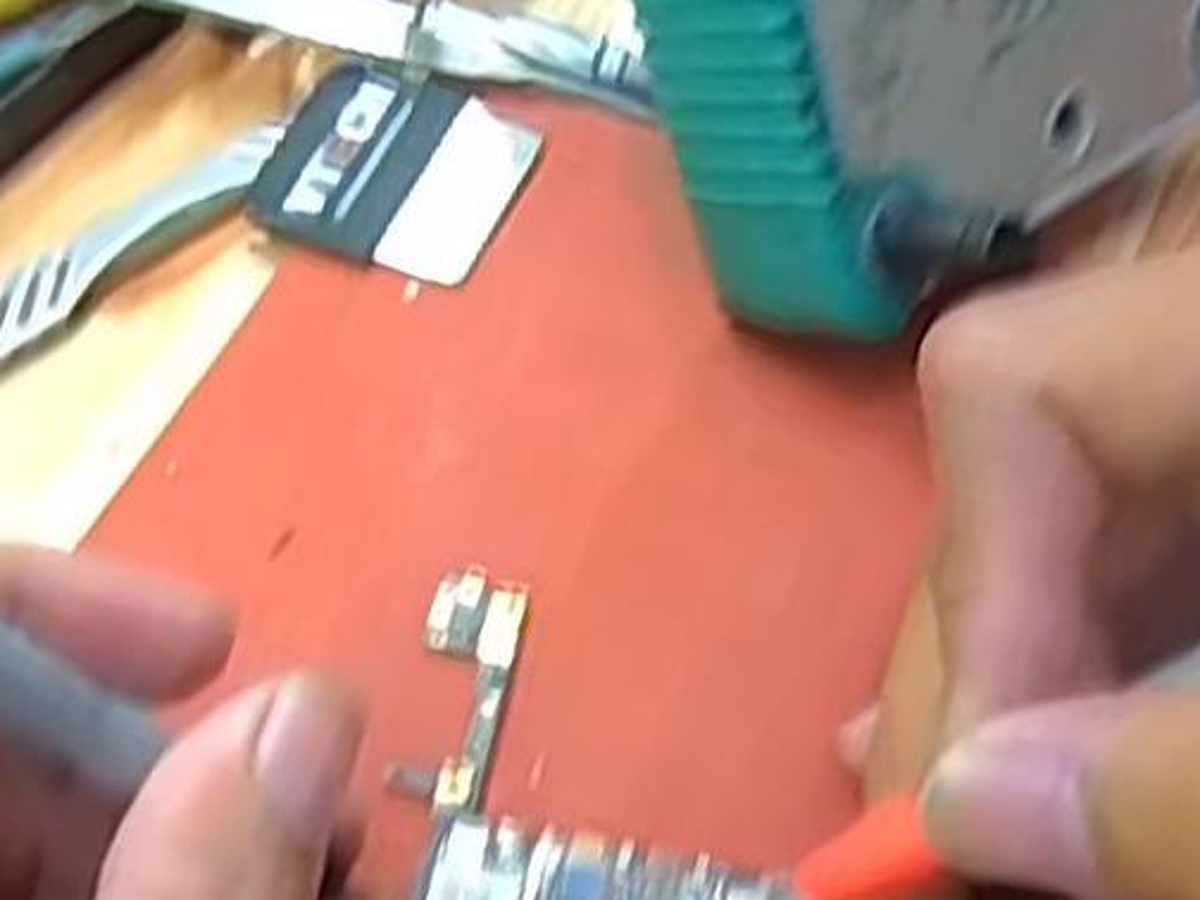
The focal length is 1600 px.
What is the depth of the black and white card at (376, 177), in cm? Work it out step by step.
Opposite edges: (288, 124), (499, 230)
Actual size ≈ 4.0 cm
Size in pixels = √((499 - 288)² + (230 - 124)²) = 236 px
Depth = focal length · actual size / size in pixels = 1600 · 4.0 / 236 = 27.1 cm
